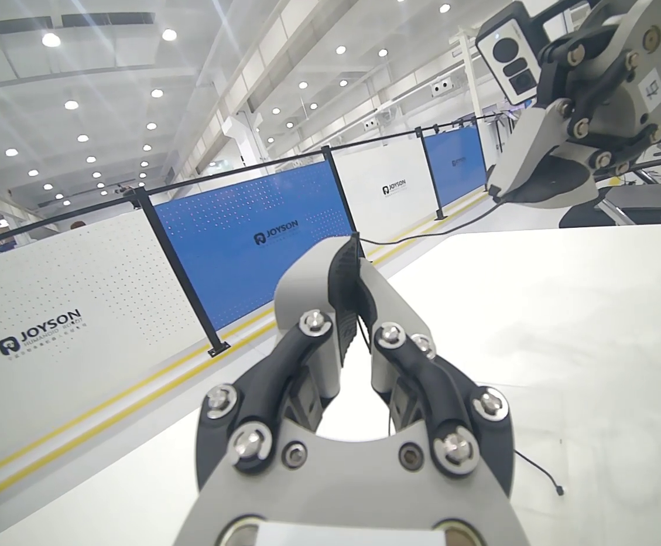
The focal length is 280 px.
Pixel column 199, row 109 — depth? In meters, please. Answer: around 5.30 m
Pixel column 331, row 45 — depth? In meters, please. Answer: around 4.71 m
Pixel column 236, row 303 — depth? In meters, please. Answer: around 2.08 m
